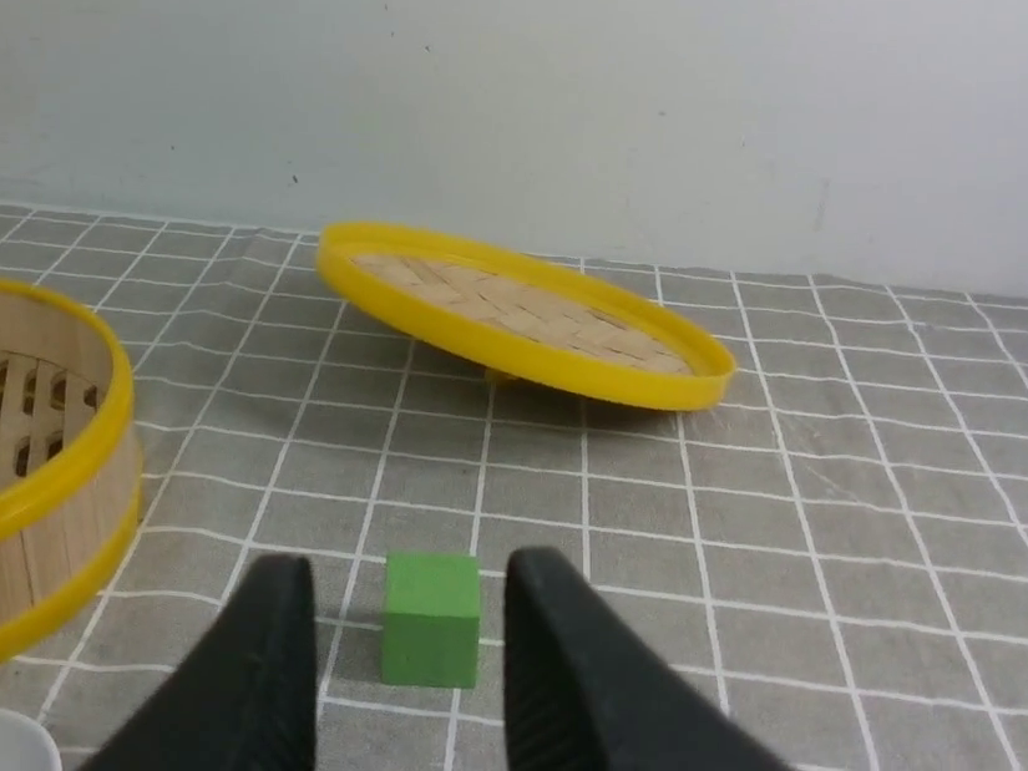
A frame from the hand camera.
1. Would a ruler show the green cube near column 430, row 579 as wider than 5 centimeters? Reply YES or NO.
NO.
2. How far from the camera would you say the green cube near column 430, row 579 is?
It's roughly 41.5 centimeters from the lens.
